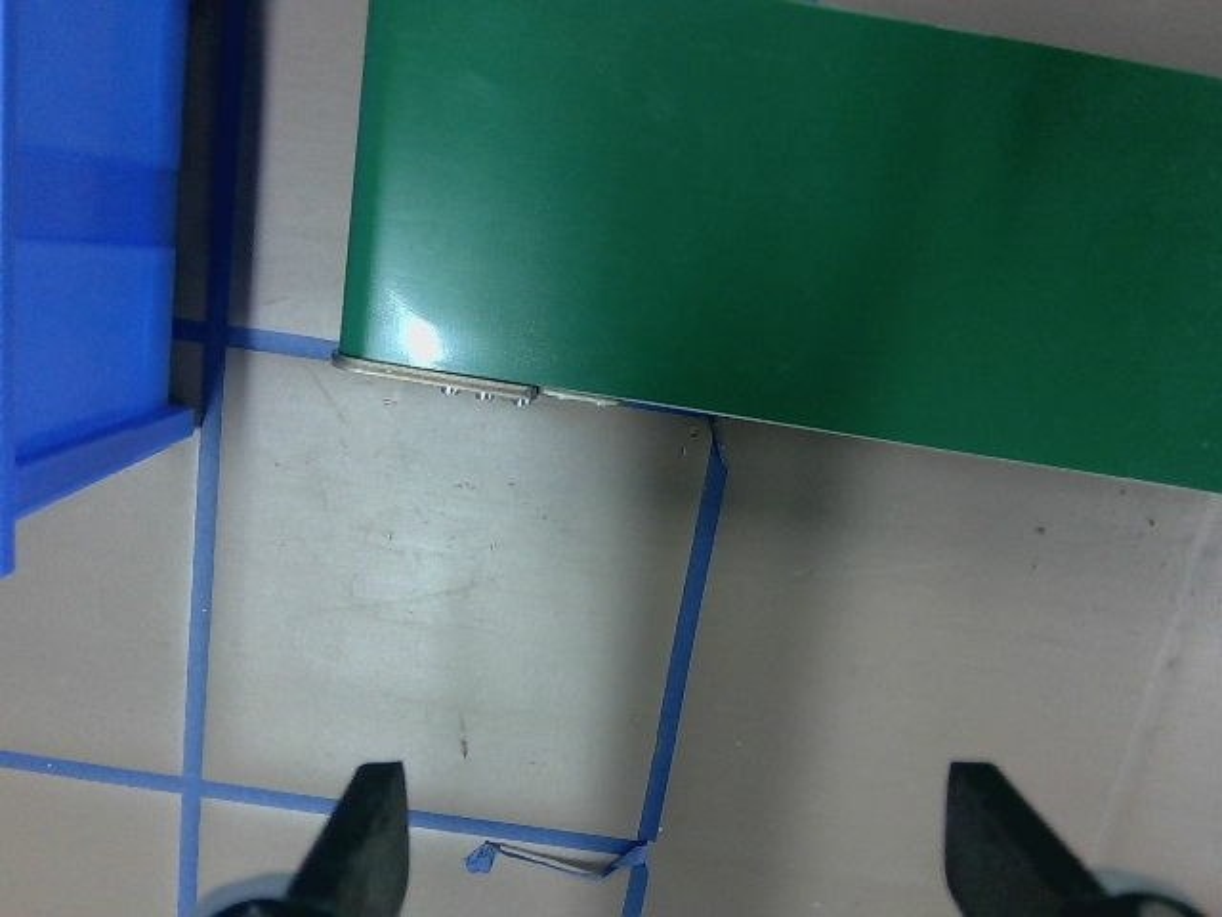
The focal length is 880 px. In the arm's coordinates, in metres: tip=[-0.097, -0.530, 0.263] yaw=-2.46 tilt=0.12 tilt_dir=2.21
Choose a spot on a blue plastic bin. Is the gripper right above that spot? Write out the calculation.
Blue plastic bin: at (90, 90)
Spot straight below the gripper: (645, 457)
Gap right in the image ≈ -0.200 m
Gap up in the image ≈ 0.152 m
Image right, in the arm's axes = (cos(yaw), sin(yaw)) = (cos(-2.46), sin(-2.46)) = (-0.777, -0.630)
Image up, in the arm's axes = (-sin(yaw), cos(yaw)) = (0.630, -0.777)
Move = gap right × image right + gap up × image up = -0.200 × (-0.777, -0.630) + 0.152 × (0.630, -0.777) = (0.251, 0.008) m
New position = tip + move = (-0.097, -0.530) + (0.251, 0.008) = (0.154, -0.522) m
Distance to move = √(0.251² + 0.008²) = 0.251 m
Lined up (within 0.02 m)? 0.251 ≥ 0.02, so no
